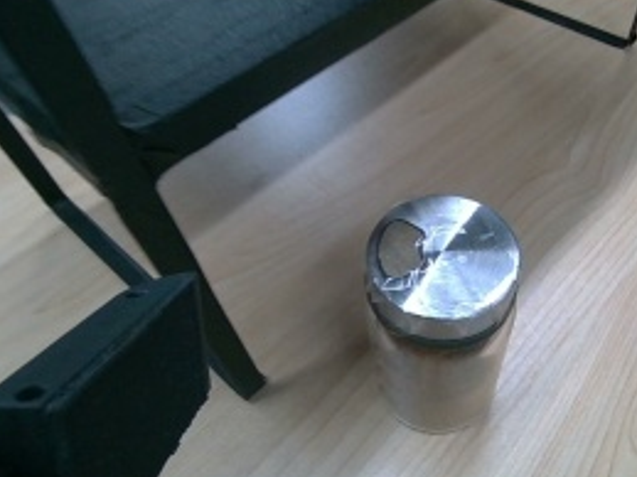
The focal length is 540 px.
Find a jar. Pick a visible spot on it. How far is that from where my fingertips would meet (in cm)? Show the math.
Where the fingertips would meet: at (441, 294), depth ≈ 11.4 cm
Jar: at (441, 320), depth ≈ 22.8 cm
Forward = object depth - fingertip depth = 22.8 - 11.4 = 11.4 cm
Right of the fingertips ≈ 1.0 cm
Down from the fingertips ≈ 1.9 cm
Distance = √(forward² + right² + down²) = √(11.4² + 1.0² + 1.9²) = 11.6 cm
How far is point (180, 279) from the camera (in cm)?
8.7
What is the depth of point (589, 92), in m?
0.53
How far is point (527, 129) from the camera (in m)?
0.49
